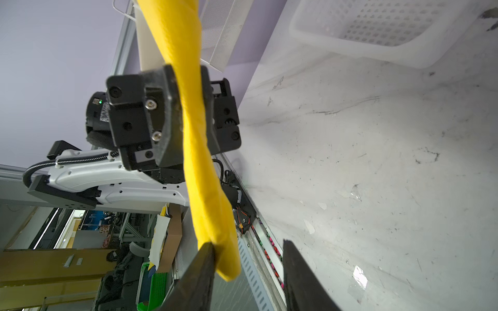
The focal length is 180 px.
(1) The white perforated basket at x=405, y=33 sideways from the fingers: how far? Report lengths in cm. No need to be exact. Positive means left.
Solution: -25
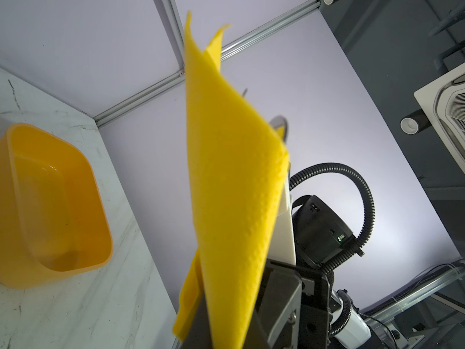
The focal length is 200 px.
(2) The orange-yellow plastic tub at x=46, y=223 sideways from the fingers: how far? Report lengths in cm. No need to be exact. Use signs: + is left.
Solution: +32
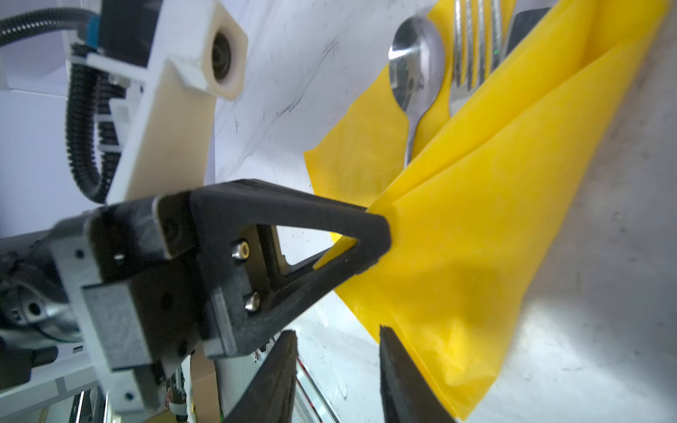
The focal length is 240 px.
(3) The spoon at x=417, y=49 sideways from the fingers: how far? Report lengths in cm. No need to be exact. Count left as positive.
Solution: -5
